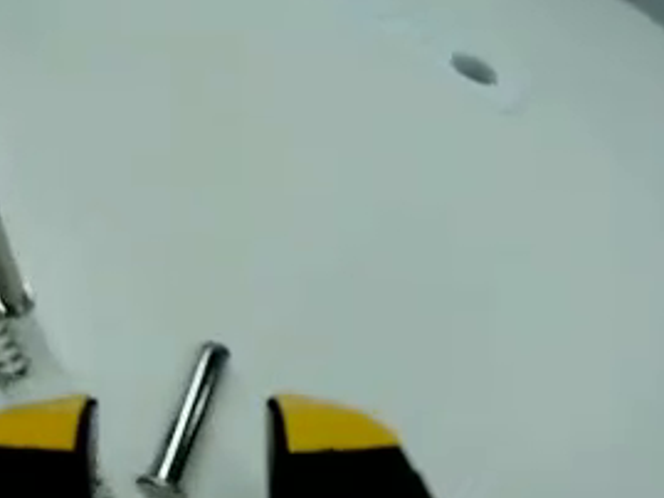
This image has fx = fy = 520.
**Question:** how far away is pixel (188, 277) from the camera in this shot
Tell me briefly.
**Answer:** Looking through the camera, pixel (188, 277) is about 20.8 cm away.

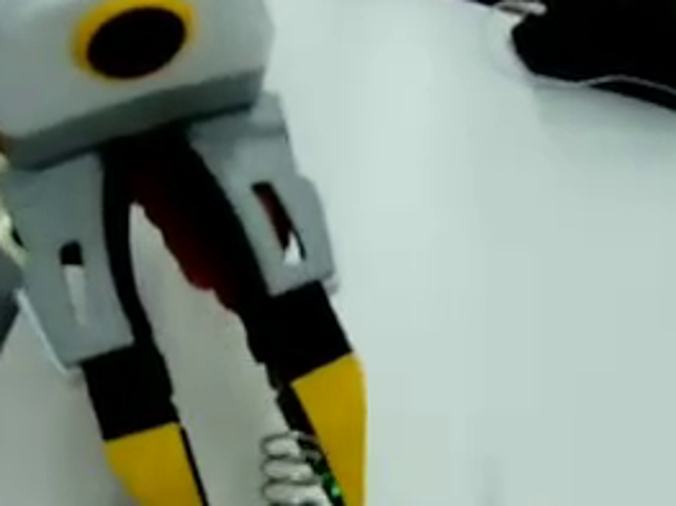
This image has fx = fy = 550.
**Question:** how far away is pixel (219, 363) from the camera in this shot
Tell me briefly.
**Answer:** Looking through the camera, pixel (219, 363) is about 23.6 cm away.

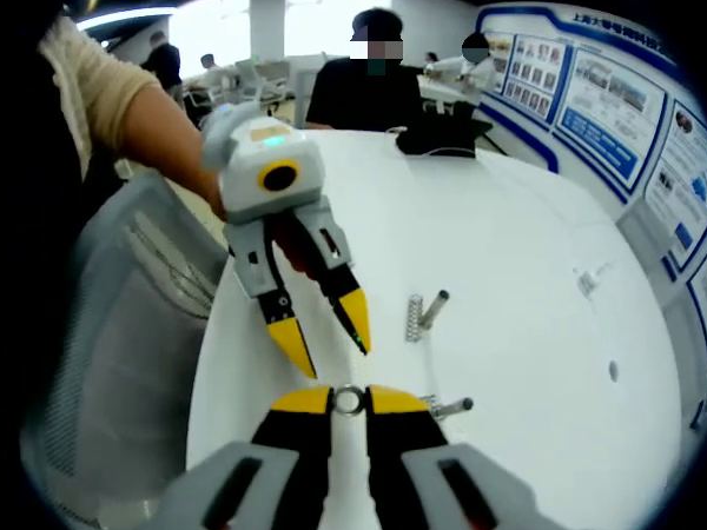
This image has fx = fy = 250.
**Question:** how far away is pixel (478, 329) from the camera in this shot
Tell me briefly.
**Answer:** Looking through the camera, pixel (478, 329) is about 25.7 cm away.

